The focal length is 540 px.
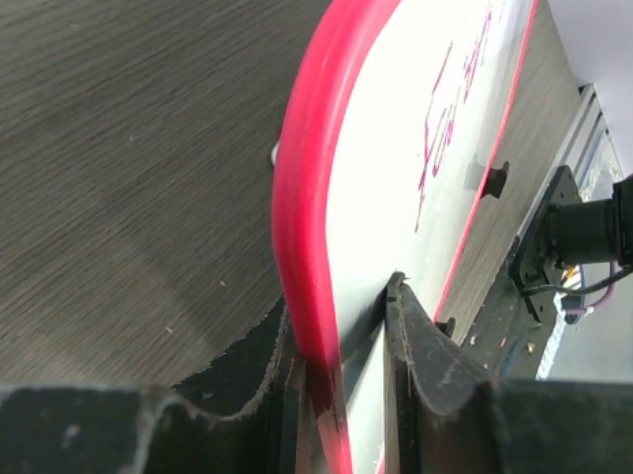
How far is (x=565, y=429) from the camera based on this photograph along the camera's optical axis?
0.104 ft

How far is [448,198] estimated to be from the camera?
0.682ft

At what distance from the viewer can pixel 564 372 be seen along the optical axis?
535 mm

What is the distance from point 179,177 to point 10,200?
0.071 m

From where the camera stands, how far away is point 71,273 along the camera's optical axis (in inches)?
8.40

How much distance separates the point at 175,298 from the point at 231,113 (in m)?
0.098

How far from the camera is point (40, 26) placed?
0.707ft

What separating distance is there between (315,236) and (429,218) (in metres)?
0.106

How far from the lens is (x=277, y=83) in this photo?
302 millimetres

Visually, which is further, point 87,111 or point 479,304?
point 479,304

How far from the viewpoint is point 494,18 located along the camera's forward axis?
183 mm

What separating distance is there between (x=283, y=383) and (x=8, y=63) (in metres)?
0.189

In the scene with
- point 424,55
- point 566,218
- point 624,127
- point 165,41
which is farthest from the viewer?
point 624,127

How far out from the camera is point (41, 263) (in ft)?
0.678

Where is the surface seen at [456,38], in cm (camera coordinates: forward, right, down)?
(13.3, 3.6, -5.1)

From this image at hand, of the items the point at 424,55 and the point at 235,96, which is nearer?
the point at 424,55

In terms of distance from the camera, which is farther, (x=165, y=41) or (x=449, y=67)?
(x=165, y=41)

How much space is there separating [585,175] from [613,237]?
0.714ft

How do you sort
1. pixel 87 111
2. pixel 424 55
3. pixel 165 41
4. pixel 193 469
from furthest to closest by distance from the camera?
pixel 165 41, pixel 87 111, pixel 424 55, pixel 193 469

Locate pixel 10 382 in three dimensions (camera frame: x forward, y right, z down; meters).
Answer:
(0.202, -0.110, 0.052)

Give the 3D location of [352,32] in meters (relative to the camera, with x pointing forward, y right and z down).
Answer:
(0.072, 0.005, -0.028)

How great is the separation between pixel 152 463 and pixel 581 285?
0.631m

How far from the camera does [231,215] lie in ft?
0.884
